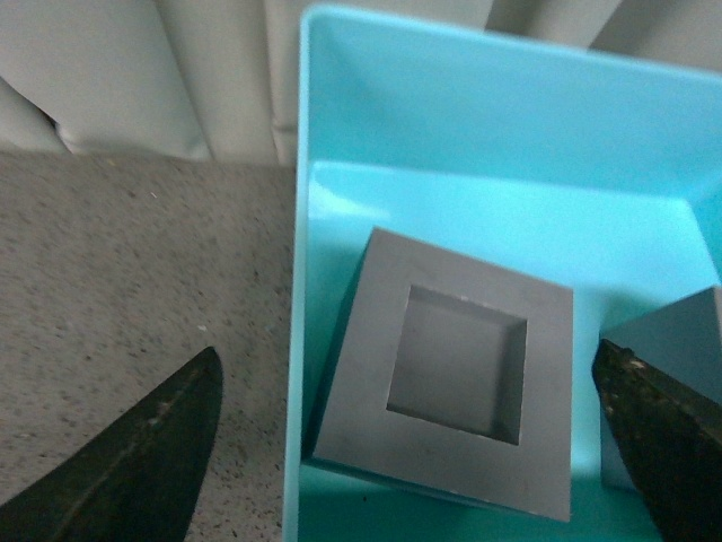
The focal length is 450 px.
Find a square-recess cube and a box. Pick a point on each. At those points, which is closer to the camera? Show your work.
Square-recess cube: pixel (447, 400), depth ≈ 16.4 cm
Box: pixel (617, 130), depth ≈ 27.6 cm
Depths: 16.4 < 27.6
Answer: square-recess cube
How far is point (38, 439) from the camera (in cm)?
20.3
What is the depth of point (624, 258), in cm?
31.5
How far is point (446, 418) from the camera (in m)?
0.16
